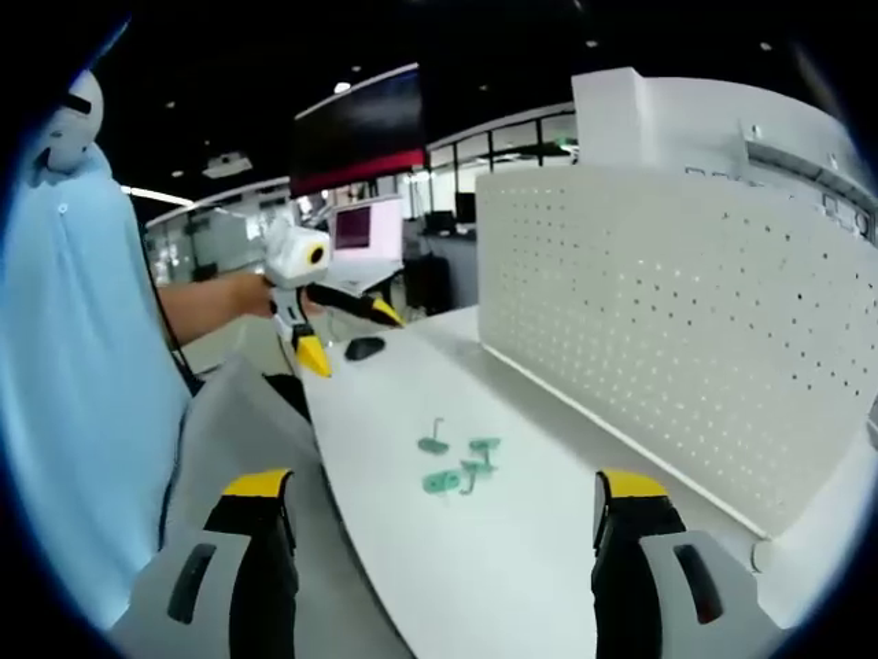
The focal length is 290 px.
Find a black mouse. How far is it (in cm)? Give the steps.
Position in the image: (361, 349)
Endpoints: (346, 348), (382, 348)
Span in pixels = 382 - 346 = 36 px
True span ≈ 8.3 cm
Distance from the camera = focal length × true span / span in pixels = 290 × 8.3 / 36 = 66.9 cm
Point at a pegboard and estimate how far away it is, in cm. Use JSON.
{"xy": [590, 275], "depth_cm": 35.4}
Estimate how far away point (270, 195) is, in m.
4.257
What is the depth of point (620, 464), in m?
0.318
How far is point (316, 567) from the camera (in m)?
0.221
